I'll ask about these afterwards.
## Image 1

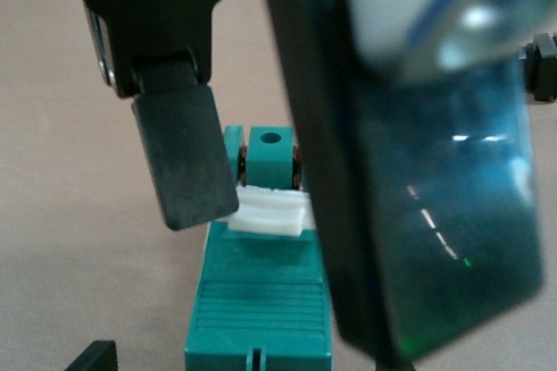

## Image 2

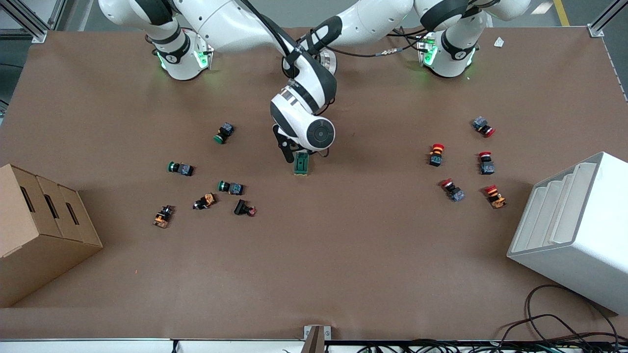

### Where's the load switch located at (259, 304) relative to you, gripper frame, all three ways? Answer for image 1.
Move the gripper 0.6 centimetres right, 3.1 centimetres up and 2.2 centimetres back.

